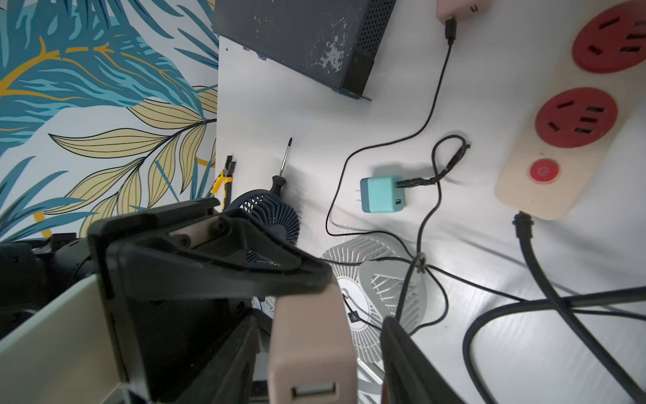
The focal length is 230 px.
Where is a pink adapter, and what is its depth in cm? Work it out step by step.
Position in the image: (307, 325)
Edges: (271, 340), (352, 340)
Size in the image = 352 - 271 = 81 px
Physical size ≈ 2.5 cm
Depth = focal length × physical size / size in the image = 230 × 2.5 / 81 = 7.1 cm
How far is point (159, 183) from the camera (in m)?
0.671
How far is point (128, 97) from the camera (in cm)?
57.1
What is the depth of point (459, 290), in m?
0.241
